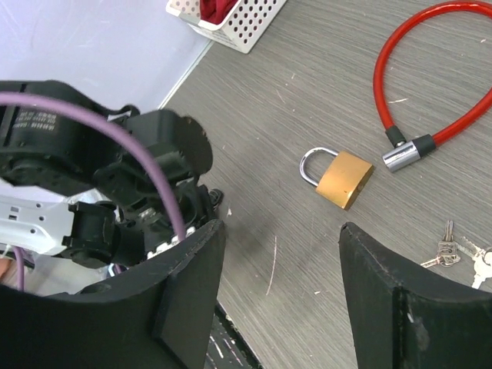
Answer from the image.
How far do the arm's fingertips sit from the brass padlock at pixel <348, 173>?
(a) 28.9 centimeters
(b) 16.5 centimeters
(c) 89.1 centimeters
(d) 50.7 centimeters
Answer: a
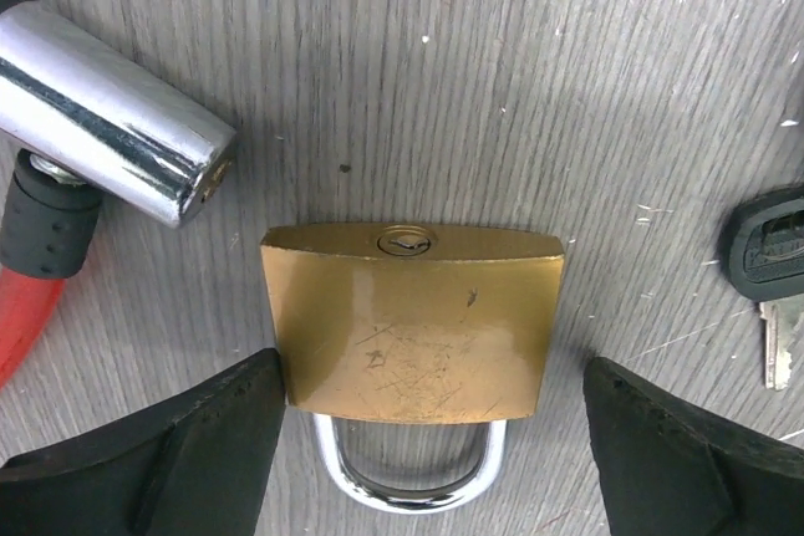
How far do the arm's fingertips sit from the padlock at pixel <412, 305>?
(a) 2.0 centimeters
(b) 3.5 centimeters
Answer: b
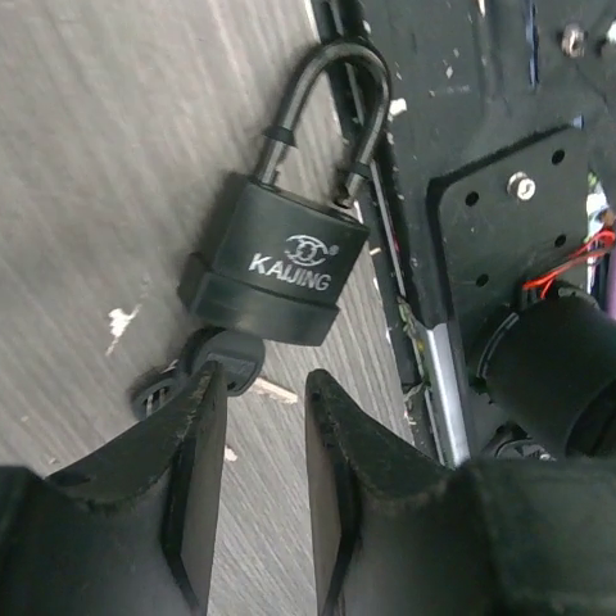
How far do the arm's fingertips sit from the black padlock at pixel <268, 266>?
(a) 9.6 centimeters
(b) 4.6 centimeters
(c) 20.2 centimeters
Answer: b
